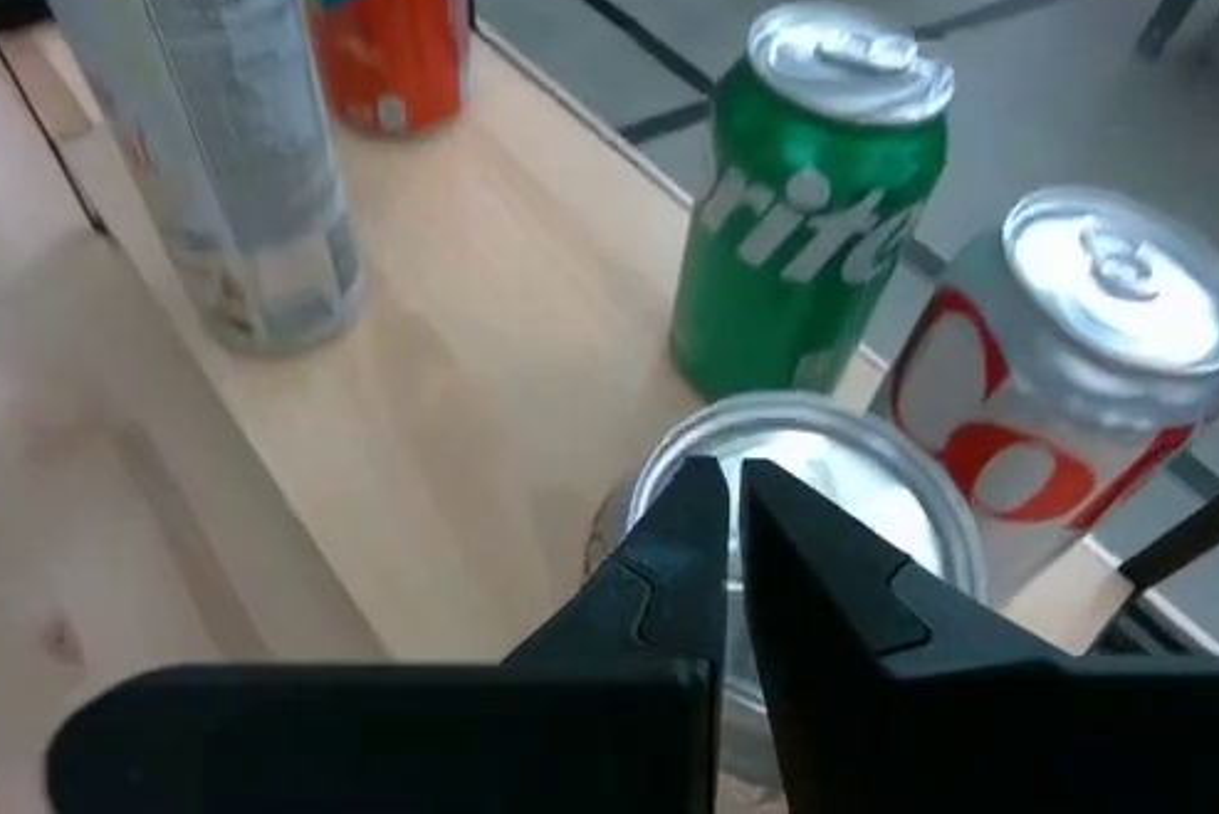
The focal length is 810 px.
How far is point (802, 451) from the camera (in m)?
0.123
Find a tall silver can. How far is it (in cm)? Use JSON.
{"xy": [174, 1], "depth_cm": 18.2}
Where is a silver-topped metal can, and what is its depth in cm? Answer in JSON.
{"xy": [839, 446], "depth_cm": 12.4}
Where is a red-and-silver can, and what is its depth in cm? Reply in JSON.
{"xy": [1086, 330], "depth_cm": 15.8}
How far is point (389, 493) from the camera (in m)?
0.250
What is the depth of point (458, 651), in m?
0.223
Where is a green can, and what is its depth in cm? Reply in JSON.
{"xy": [834, 95], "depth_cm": 19.7}
